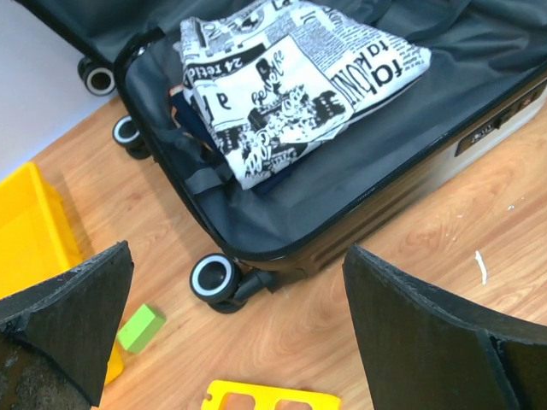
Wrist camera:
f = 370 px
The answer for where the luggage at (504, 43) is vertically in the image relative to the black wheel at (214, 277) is up.
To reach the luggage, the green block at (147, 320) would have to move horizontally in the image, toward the right.
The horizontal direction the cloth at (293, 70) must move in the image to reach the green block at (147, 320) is left.
